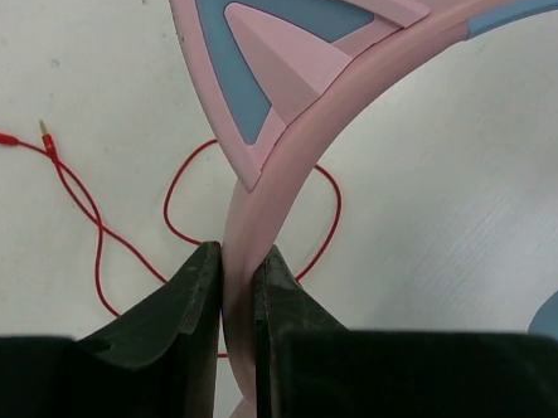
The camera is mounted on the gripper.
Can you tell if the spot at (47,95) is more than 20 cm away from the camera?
Yes
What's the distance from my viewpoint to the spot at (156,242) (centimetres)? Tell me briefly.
About 39.2 cm.
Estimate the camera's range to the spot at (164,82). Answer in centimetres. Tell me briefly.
Roughly 39.5 cm from the viewpoint.
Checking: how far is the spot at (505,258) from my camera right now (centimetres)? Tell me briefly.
The spot at (505,258) sits about 40.6 cm away.
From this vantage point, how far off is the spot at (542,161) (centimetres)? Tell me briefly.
About 40.9 cm.
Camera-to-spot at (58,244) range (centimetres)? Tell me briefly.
I'd say 38.7 cm.
